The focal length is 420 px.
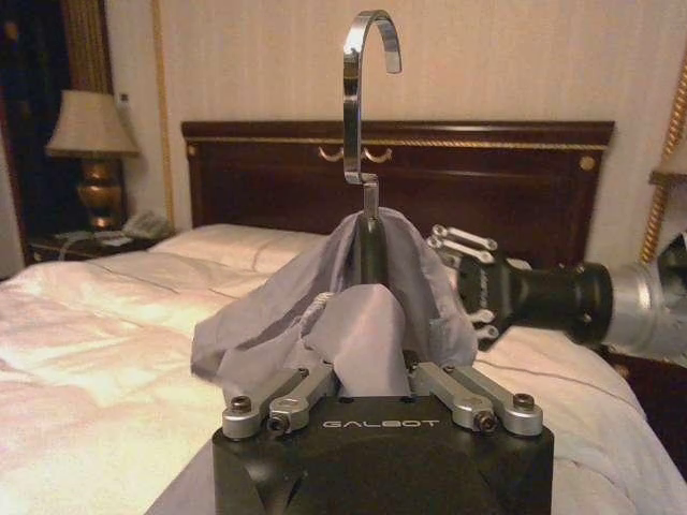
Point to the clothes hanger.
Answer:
(370, 241)

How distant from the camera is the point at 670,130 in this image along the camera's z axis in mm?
1431

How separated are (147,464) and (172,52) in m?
2.237

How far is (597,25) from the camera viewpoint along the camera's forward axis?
1.459m

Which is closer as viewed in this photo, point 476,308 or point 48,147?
point 476,308

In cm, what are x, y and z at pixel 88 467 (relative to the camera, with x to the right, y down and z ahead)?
(-38.2, 30.5, 62.2)

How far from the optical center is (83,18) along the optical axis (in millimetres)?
2409

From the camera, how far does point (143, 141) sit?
96.93 inches

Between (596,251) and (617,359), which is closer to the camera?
(617,359)

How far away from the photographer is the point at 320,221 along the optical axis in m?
2.038

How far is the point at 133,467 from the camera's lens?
63.0 cm

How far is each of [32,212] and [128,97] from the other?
1.414m

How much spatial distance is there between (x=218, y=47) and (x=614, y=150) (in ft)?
6.065

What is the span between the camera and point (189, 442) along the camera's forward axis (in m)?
0.685

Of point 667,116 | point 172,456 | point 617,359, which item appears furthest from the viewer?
point 667,116

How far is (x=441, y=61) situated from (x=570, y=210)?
2.552 ft

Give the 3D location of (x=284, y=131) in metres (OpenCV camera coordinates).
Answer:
(-0.284, -0.619, 1.992)

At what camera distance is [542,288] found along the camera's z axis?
0.330m
